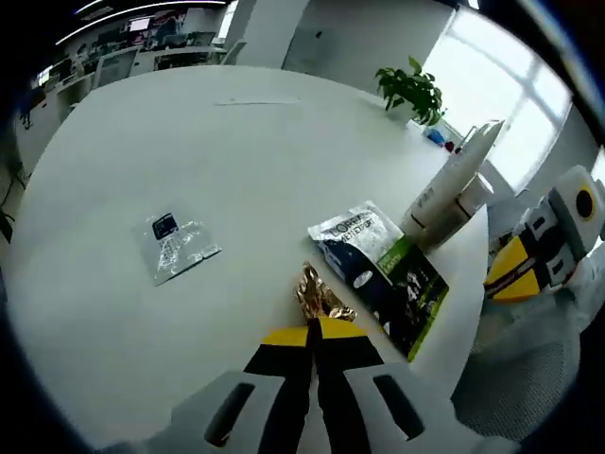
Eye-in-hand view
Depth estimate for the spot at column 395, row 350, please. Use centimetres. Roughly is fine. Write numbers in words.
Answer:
Fourteen centimetres
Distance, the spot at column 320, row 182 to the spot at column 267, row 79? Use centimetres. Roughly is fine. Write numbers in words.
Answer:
Fifty-six centimetres
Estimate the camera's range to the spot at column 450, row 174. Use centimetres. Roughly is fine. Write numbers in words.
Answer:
Sixteen centimetres
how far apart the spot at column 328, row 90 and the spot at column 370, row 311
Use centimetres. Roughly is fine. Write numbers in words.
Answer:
Eighty-five centimetres
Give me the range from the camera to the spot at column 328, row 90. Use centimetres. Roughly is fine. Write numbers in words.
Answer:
Seventy centimetres
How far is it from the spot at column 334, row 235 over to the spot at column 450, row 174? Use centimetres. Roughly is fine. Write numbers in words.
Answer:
Fourteen centimetres
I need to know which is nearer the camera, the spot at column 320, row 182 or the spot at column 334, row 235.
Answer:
The spot at column 334, row 235
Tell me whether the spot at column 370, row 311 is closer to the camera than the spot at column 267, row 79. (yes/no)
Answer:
Yes
